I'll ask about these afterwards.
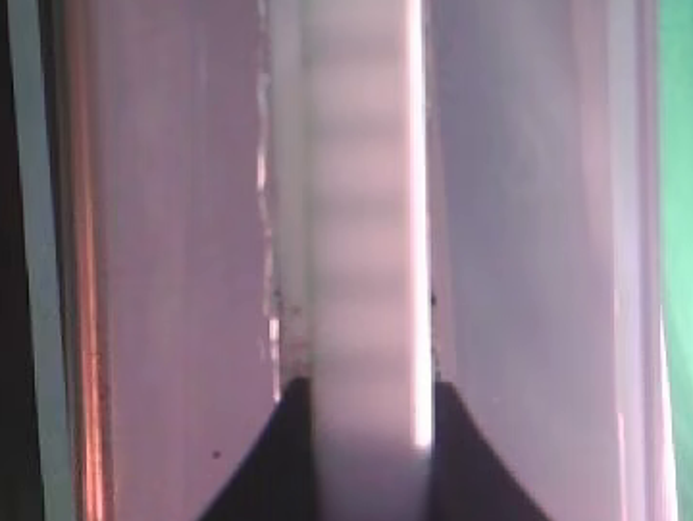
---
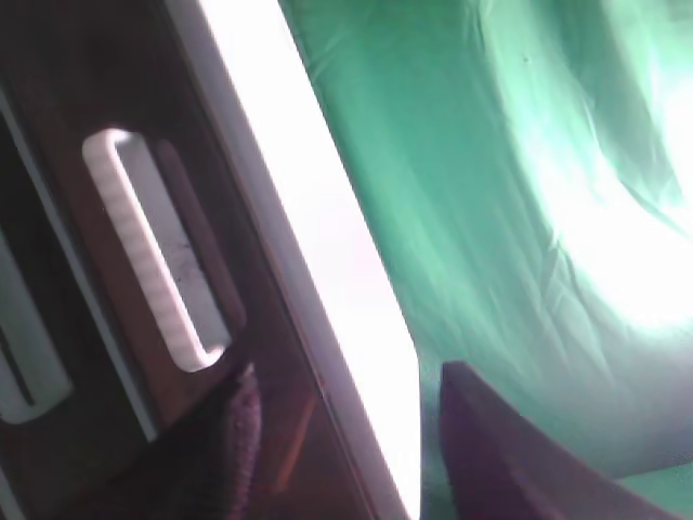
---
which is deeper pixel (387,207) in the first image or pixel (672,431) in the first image I think pixel (672,431) in the first image.
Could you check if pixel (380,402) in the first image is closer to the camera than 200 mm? yes
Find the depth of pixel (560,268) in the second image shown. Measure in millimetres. Close to 460 mm.
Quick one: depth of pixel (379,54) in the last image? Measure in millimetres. Around 457 mm.
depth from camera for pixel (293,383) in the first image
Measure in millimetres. 110 mm from the camera.
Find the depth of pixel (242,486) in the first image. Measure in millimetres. Its depth is about 90 mm.
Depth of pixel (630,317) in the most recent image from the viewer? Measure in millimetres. Looks like 459 mm.
